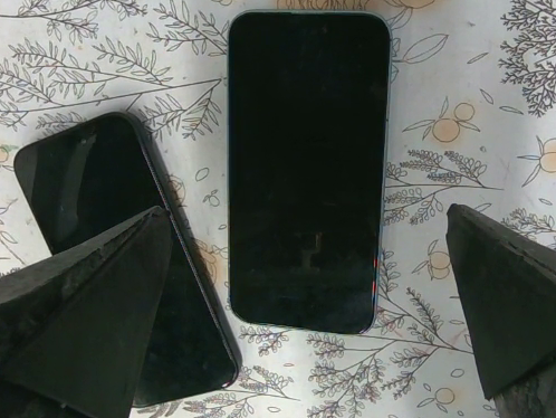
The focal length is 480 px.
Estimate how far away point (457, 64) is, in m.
0.21
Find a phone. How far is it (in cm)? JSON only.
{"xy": [307, 57], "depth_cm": 20.6}
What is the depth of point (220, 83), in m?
0.22
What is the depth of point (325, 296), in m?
0.23
